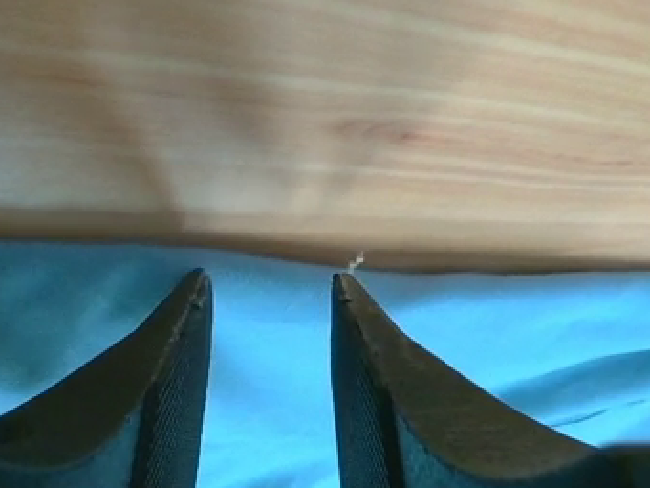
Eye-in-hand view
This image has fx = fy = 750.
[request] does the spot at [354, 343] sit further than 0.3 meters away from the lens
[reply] no
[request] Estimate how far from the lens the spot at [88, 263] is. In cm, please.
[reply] roughly 13.7 centimeters
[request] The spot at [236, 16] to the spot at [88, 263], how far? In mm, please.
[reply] roughly 55 millimeters
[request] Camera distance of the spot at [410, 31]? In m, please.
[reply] roughly 0.130 meters
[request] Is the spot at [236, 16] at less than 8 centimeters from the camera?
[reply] no
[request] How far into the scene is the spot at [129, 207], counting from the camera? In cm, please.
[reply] roughly 13.7 centimeters
